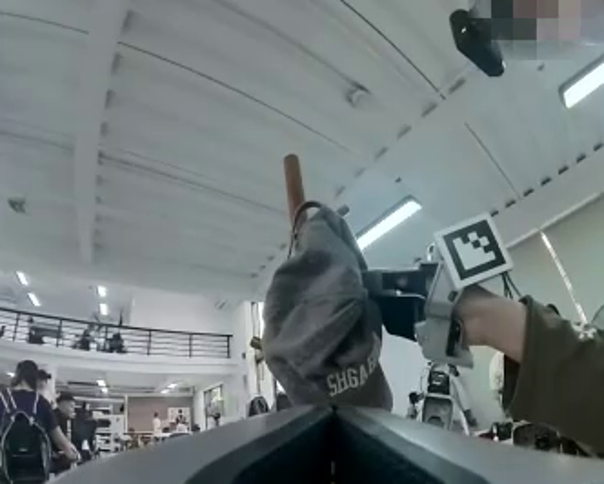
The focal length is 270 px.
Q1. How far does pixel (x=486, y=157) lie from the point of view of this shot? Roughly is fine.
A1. 2.1 meters

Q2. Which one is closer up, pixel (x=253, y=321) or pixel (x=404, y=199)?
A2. Pixel (x=404, y=199)

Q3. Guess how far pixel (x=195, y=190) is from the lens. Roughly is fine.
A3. 2.2 meters

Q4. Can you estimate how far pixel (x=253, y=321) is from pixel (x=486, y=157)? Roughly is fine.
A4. 4.0 meters

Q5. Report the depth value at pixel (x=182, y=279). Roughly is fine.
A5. 3.0 meters

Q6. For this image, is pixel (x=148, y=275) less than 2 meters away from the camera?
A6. No

